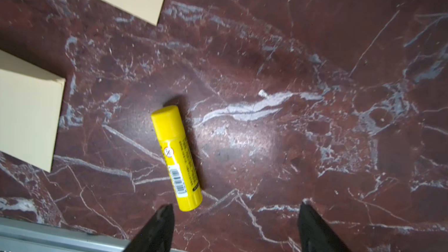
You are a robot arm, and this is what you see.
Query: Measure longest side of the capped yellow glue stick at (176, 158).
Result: Approx. 101 millimetres.
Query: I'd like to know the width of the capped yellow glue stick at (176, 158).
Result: Approx. 24 millimetres.
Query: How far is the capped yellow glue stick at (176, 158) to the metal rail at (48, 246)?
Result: Approx. 238 millimetres.
